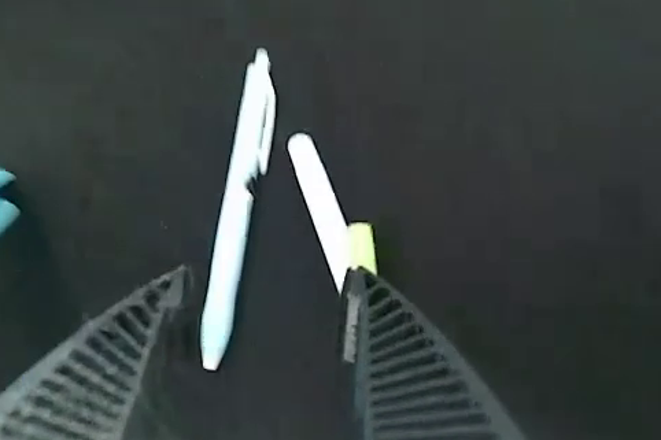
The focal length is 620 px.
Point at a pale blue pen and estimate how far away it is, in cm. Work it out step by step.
Position in the image: (254, 130)
Opposite edges: (210, 369), (268, 57)
Span in the image = √((268 − 210)² + (369 − 57)²) = 317 px
Physical span ≈ 14.1 cm
Distance from the camera = focal length × physical span ÷ span in the image = 620 × 14.1 ÷ 317 = 27.6 cm
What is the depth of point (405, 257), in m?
0.252
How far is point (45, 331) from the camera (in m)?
0.245
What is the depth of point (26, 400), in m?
0.091
